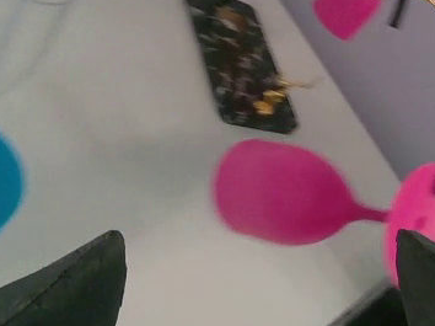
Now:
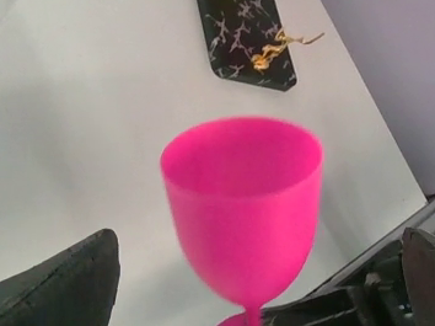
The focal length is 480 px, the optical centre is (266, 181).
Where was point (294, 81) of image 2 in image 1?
[296, 125]
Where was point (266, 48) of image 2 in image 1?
[269, 94]
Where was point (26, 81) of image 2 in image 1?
[49, 131]
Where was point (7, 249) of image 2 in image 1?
hidden
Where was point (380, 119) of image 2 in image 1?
[381, 157]
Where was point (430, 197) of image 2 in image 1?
out of view
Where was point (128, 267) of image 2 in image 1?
[153, 302]
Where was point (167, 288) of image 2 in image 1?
[192, 322]
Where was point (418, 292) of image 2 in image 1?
on the gripper
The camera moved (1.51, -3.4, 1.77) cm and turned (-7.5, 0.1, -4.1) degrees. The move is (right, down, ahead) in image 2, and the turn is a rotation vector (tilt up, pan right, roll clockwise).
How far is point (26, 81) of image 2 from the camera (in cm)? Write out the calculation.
Match in image 1: (49, 131)
Lens distortion: small
Corrected for the turn = (49, 131) rotated by (7.5, -0.1, 4.1) degrees = (49, 50)
Parallax in y = 50 − 81 = -31 px
Pixels from centre = 50 − 181 = -131 px
Depth = (focal length × move down − pixels from centre × move ahead) ÷ parallax = (480 × (-3.4) − (-131) × 1.77) ÷ (-31) = (-1632 − (-231.87)) ÷ (-31) = -1400.13 ÷ (-31) = 45.2 cm
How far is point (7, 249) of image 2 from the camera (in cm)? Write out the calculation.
Match in image 1: hidden, so can't triangulate
Depth ≈ 38.7 cm
